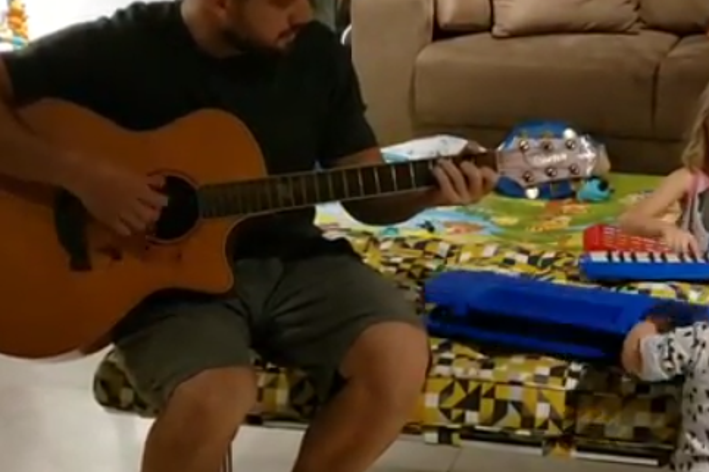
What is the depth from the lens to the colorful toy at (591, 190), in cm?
311.7
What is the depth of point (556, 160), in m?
3.340
